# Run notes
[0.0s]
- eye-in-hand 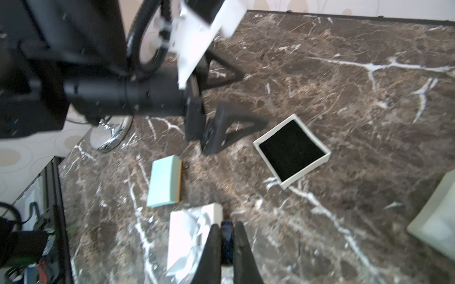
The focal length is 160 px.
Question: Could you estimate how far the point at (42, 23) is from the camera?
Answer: 4.1 inches

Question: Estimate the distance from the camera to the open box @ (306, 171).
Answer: 8.2 inches

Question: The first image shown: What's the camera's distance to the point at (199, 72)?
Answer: 7.4 inches

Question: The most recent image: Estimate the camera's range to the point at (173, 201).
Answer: 10.7 inches

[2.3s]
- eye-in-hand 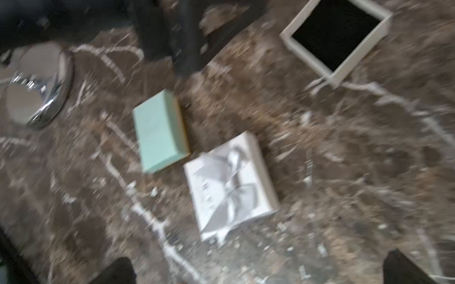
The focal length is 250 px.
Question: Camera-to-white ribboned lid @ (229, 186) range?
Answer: 9.5 inches

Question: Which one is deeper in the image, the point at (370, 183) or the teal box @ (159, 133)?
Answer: the teal box @ (159, 133)

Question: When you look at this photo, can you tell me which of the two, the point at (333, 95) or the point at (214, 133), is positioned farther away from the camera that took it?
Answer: the point at (214, 133)

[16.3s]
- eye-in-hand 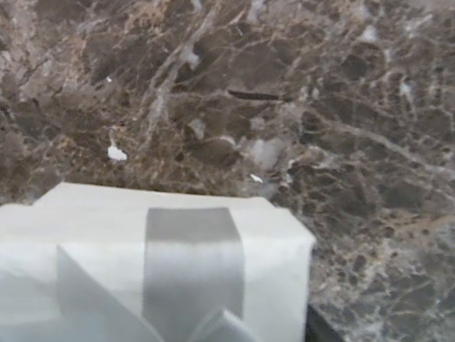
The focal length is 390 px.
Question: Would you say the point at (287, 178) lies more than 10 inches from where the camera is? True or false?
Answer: false

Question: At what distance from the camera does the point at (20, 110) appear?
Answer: 4.9 inches

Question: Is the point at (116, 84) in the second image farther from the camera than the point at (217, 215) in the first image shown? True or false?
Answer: true

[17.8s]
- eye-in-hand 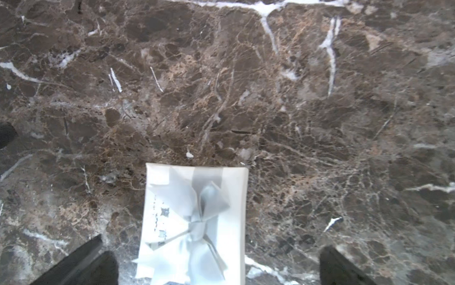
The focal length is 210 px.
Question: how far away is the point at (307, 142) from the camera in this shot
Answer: 7.5 inches

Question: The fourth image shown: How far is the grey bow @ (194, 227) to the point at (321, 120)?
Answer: 5.5 inches

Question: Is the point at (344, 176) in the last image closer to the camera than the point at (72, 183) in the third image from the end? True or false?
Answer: true

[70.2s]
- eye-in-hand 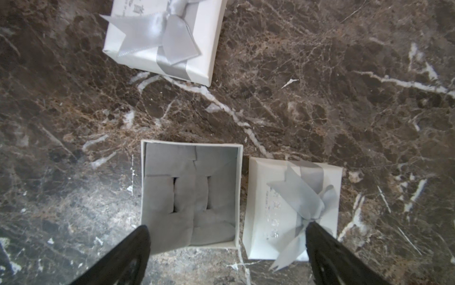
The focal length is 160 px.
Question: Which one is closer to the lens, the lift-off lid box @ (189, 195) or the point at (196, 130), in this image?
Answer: the lift-off lid box @ (189, 195)

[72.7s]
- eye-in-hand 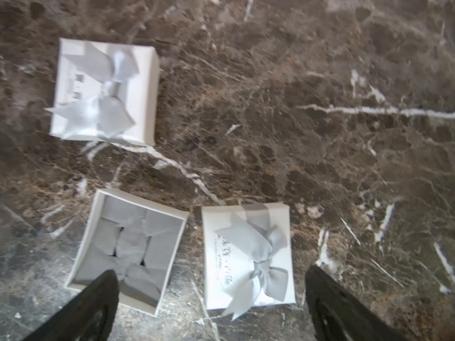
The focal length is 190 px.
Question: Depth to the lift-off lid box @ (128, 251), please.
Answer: 5.8 inches

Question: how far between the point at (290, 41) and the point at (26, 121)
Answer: 10.7 inches

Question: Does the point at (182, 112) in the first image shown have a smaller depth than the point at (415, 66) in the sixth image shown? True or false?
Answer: true

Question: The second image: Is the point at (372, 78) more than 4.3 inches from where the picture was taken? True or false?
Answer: true

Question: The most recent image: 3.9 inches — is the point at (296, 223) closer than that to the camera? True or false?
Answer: false

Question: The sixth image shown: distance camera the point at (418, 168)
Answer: 8.4 inches

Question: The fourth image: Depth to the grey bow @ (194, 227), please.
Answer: 5.8 inches

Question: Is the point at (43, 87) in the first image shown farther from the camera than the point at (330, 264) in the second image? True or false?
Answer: false

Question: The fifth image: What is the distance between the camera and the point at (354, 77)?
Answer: 6.3 inches

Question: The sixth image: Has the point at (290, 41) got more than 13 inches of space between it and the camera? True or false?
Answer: false

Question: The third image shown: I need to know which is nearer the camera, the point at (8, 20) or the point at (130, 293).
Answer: the point at (130, 293)

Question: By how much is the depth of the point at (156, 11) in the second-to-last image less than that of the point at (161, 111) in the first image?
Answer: 2.8 inches

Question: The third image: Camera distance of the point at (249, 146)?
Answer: 5.5 inches

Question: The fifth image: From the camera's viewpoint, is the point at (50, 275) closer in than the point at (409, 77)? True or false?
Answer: true

